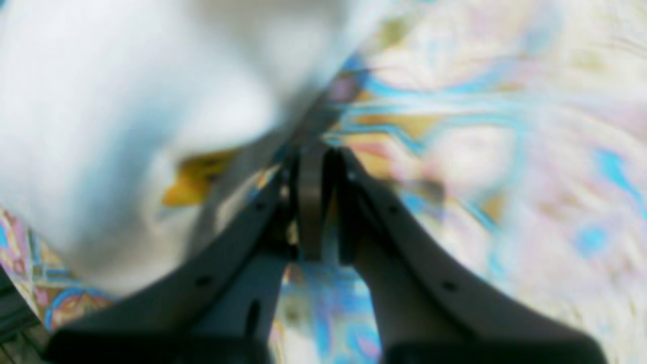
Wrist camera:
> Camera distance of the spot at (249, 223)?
Depth: 3.1 inches.
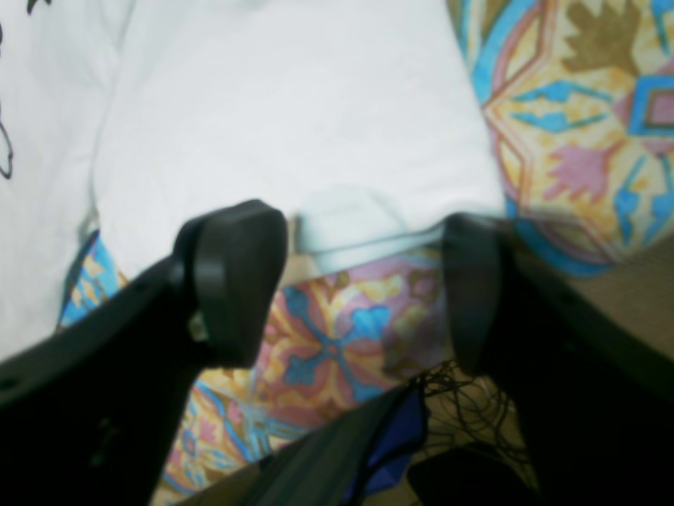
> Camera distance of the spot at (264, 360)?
Depth: 6.9 inches.
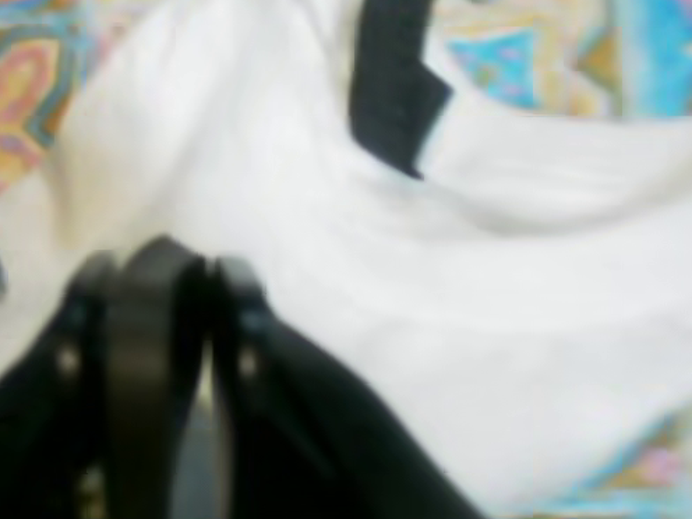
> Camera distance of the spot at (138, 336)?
Depth: 3.5 inches.
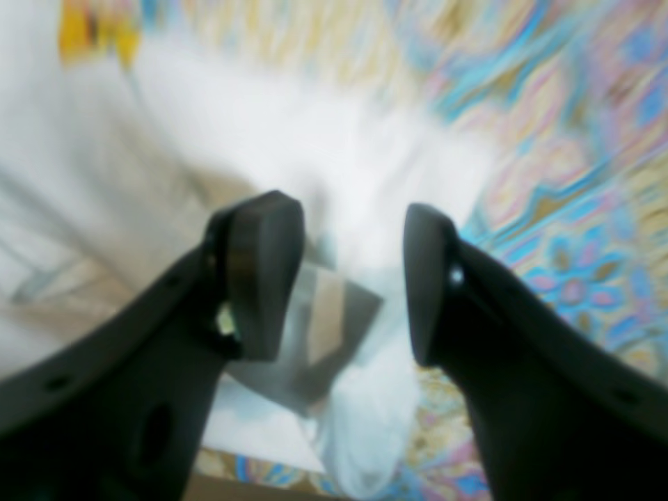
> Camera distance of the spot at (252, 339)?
Depth: 3.6 inches.
